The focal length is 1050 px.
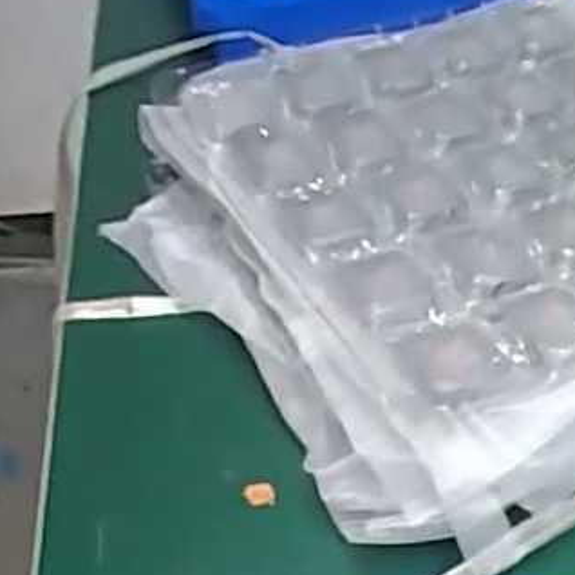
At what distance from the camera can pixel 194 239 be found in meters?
0.548

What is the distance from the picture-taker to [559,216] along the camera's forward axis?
0.497m

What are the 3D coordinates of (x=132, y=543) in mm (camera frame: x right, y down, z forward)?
(-66, 109, 450)

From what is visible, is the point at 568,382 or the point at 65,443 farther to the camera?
the point at 65,443

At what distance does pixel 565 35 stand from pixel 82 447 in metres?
0.364

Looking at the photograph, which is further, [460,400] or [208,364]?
[208,364]

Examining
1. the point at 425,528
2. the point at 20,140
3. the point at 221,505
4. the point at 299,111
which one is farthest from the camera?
the point at 20,140

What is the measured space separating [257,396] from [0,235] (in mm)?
1294

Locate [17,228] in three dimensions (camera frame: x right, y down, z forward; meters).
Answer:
(-0.410, -0.086, 1.682)

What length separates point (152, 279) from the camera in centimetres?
53.9

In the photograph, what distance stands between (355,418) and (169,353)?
123mm

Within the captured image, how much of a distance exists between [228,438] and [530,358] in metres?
0.137

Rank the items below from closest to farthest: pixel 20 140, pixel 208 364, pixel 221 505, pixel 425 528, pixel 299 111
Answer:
pixel 425 528
pixel 221 505
pixel 208 364
pixel 299 111
pixel 20 140

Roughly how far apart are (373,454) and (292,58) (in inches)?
11.41

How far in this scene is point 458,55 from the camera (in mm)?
612

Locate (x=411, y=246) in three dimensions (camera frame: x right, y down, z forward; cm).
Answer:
(5.6, -1.8, 47.8)

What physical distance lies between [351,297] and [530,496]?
0.387 feet

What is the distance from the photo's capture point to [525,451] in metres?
0.385

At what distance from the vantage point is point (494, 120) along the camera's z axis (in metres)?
0.566

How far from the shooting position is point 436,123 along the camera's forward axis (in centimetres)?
56.1

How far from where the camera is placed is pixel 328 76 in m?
0.588

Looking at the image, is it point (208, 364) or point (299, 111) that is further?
point (299, 111)

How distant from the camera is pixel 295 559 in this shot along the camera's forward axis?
426 mm
